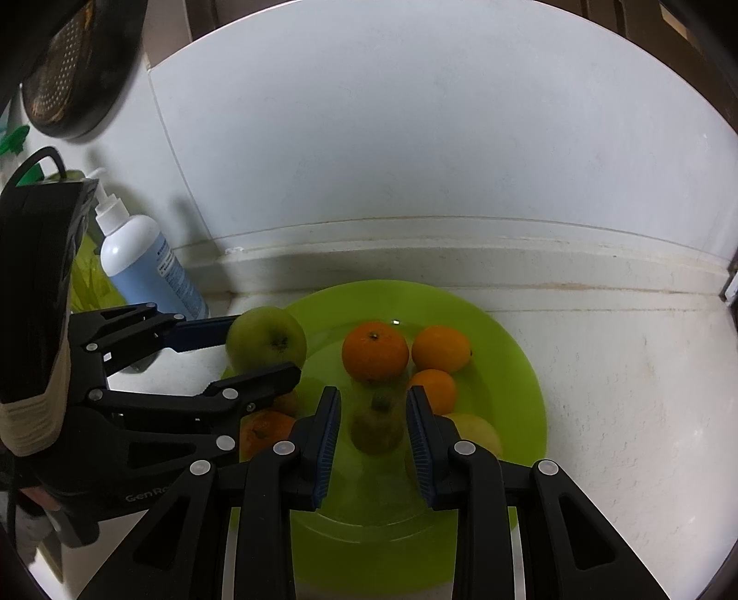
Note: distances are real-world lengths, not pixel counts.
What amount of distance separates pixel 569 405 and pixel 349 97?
260mm

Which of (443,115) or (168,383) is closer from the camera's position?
(443,115)

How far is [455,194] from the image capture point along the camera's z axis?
196 mm

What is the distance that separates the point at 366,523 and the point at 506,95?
10.96 inches

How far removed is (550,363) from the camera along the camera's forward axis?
0.186 metres

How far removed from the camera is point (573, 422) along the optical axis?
153mm

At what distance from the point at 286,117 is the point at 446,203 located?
0.136 metres

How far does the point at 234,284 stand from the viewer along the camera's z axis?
0.877ft

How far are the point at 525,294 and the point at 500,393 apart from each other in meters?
0.113

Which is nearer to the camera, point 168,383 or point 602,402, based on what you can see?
point 602,402

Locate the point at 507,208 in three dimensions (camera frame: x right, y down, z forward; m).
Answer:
(0.108, -0.087, 0.198)

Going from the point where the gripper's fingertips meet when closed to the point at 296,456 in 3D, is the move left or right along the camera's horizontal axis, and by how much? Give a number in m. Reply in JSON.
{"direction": "left", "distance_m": 0.023}

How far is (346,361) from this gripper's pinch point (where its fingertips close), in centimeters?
5.2

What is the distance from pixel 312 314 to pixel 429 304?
9.2 centimetres

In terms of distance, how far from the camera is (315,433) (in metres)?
0.084

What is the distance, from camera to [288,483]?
6.6cm

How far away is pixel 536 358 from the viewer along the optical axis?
19.1cm

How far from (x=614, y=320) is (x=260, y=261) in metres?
0.341

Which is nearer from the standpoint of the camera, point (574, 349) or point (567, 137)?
point (567, 137)

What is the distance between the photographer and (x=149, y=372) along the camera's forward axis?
22.3 centimetres

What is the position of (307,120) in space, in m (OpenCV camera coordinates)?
(-0.045, -0.135, 0.158)

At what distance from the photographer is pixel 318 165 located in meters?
0.186

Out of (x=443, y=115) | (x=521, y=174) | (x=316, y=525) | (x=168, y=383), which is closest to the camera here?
(x=316, y=525)

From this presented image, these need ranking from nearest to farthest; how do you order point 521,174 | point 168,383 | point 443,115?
point 443,115
point 521,174
point 168,383

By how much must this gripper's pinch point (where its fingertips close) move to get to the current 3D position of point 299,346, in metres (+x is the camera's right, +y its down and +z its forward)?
(-0.043, -0.020, 0.032)

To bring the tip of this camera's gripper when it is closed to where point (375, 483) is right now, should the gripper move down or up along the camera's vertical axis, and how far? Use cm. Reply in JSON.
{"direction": "down", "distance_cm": 6.1}

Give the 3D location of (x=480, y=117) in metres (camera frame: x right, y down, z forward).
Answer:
(0.073, -0.134, 0.146)
